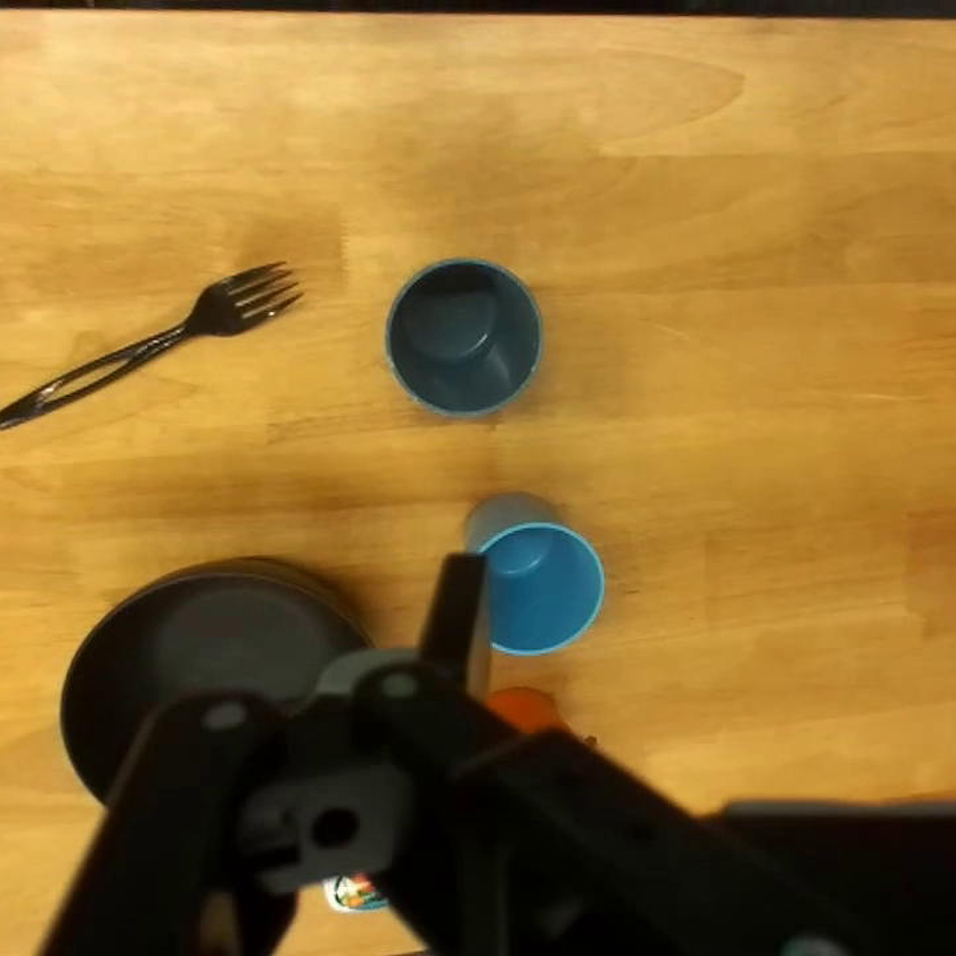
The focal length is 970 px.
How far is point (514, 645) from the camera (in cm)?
53.3
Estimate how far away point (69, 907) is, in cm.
8.2
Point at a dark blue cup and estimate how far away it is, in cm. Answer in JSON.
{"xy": [465, 339], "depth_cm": 55.2}
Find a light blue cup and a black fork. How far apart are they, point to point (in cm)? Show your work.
Light blue cup: at (557, 591), depth ~ 56.7 cm
Black fork: at (222, 312), depth ~ 51.9 cm
Offset in the image plane ~ 23.5 cm
Depth offset = 56.7 - 51.9 = 4.8 cm
Distance = sqrt(offset in the image plane**2 + depth offset**2) = sqrt(23.5**2 + 4.8**2) = 24.0 cm
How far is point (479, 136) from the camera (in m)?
0.524
